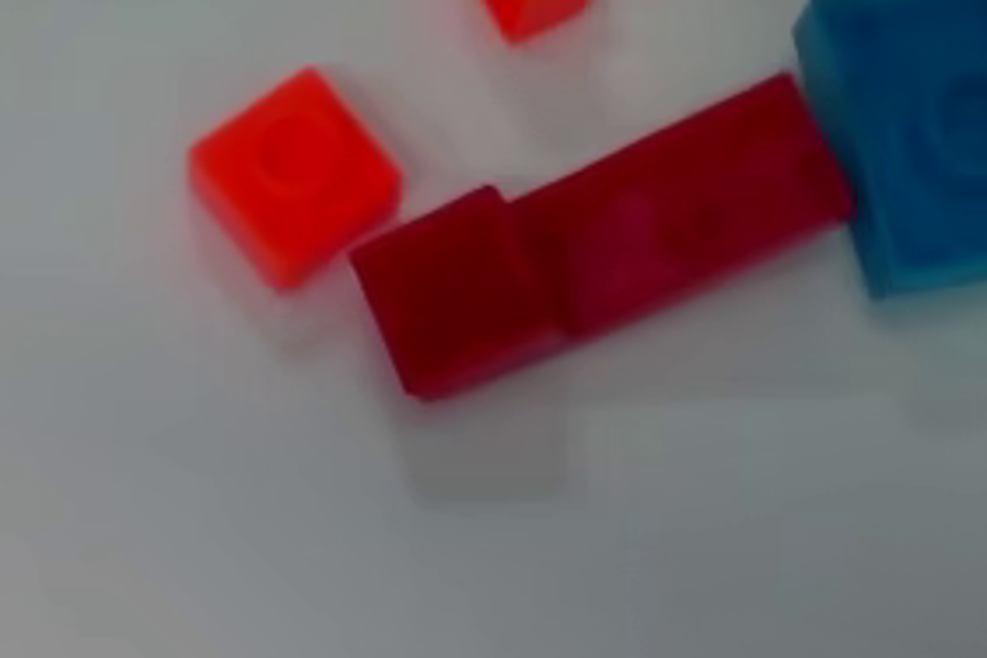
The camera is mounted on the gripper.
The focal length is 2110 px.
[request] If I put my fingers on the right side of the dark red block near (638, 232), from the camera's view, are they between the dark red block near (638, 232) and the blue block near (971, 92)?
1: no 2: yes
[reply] 2
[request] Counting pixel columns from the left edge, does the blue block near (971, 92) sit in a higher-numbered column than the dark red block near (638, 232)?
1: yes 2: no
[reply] 1
